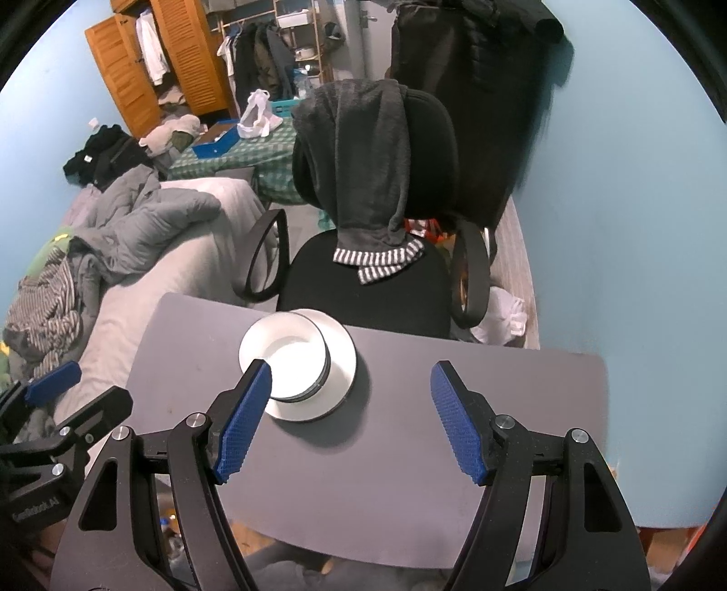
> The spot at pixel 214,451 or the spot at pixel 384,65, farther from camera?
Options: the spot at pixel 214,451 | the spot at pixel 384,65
the spot at pixel 384,65
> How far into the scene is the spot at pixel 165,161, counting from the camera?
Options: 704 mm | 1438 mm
1438 mm
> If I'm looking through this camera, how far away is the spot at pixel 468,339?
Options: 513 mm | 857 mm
857 mm
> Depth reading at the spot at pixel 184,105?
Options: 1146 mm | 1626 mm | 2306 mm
1626 mm
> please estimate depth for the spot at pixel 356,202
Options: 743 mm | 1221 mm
743 mm
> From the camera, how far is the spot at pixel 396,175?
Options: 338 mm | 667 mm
667 mm
